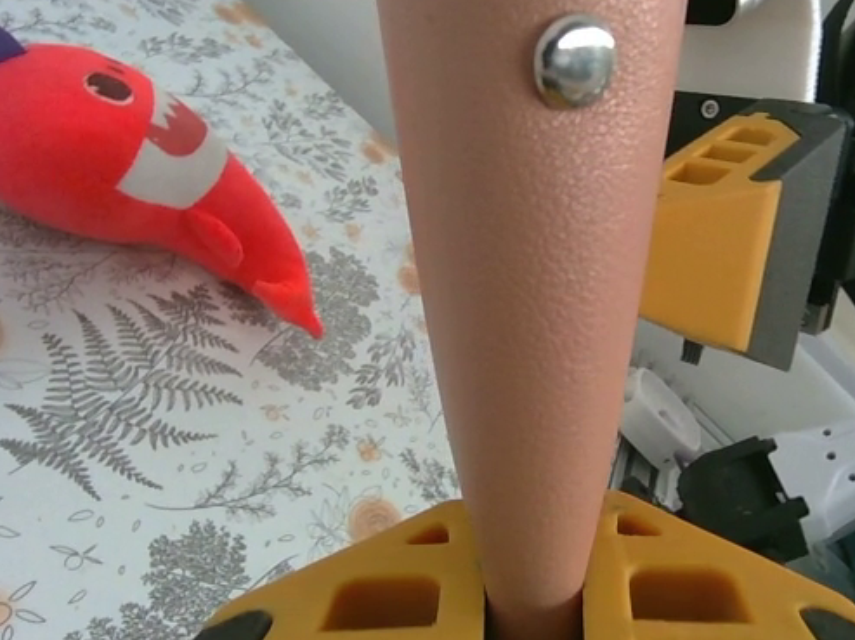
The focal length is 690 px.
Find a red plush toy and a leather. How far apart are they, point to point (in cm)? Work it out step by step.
Red plush toy: pixel (82, 144), depth ≈ 33.4 cm
Leather: pixel (529, 193), depth ≈ 5.0 cm
Offset across the image ≈ 22.5 cm
Depth offset = 33.4 − 5.0 = 28.4 cm
Distance = √(offset across the image² + depth offset²) = √(22.5² + 28.4²) = 36.2 cm
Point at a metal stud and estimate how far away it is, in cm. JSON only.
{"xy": [574, 52], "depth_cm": 4.6}
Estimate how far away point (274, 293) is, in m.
0.414
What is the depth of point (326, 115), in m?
0.687
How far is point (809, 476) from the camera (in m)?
0.445
